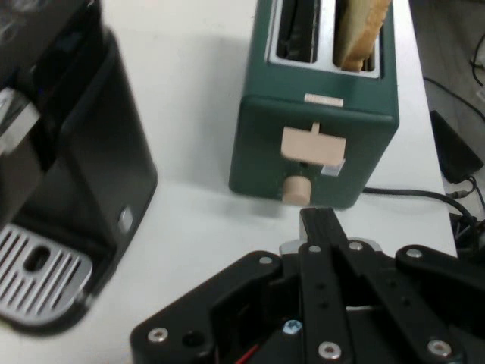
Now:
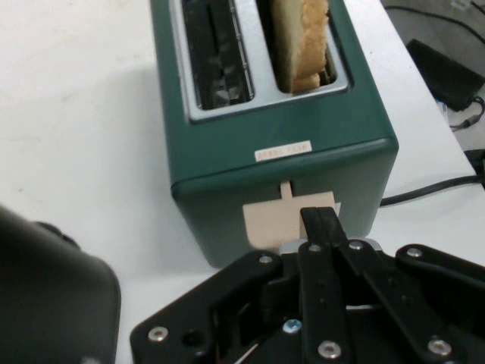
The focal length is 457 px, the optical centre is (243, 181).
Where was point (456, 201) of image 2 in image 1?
[423, 206]
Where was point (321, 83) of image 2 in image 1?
[362, 69]
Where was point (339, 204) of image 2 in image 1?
[344, 160]
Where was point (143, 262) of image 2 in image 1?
[178, 170]
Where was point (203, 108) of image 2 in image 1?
[279, 57]
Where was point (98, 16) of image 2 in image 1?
out of view
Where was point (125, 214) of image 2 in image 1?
[174, 133]
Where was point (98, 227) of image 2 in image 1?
[151, 135]
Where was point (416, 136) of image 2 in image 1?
[410, 154]
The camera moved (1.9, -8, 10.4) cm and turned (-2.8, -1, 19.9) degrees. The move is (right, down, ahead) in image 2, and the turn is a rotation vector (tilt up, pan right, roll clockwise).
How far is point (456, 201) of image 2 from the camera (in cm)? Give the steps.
In image 1: (423, 206)
Lens distortion: small
Corrected for the turn = (423, 206) rotated by (2.8, 1, -19.9) degrees = (426, 120)
Parallax in y = 120 - 201 = -81 px
Pixels from centre = 120 - 181 = -61 px
Depth = (focal length · move down - pixels from centre · move ahead) / parallax = (457 · (-8) - (-61) · 10.4) / (-81) = (-3656 - (-634.4)) / (-81) = -3021.6 / (-81) = 37.3 cm
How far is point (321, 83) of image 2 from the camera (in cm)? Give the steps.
In image 1: (362, 69)
Lens distortion: small
Corrected for the turn = (362, 69) rotated by (2.8, 1, -19.9) degrees = (322, 9)
Parallax in y = 9 - 83 = -74 px
Pixels from centre = 9 - 181 = -172 px
Depth = (focal length · move down - pixels from centre · move ahead) / parallax = (457 · (-8) - (-172) · 10.4) / (-74) = (-3656 - (-1788.8)) / (-74) = -1867.2 / (-74) = 25.2 cm
